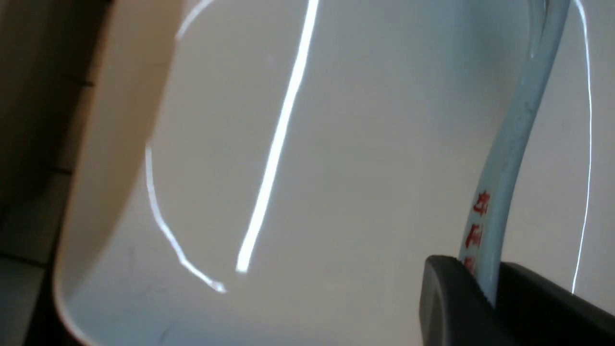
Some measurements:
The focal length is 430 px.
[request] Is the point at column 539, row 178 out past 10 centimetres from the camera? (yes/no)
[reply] yes
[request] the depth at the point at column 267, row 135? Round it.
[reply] 20 centimetres
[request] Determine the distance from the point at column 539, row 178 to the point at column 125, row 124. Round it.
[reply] 19 centimetres
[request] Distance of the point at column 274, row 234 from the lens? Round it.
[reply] 19 centimetres
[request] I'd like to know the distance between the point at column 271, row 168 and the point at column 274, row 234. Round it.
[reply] 3 centimetres
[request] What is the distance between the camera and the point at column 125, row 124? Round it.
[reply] 20 centimetres
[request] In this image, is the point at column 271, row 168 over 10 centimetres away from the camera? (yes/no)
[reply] yes
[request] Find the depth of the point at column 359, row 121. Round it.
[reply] 20 centimetres
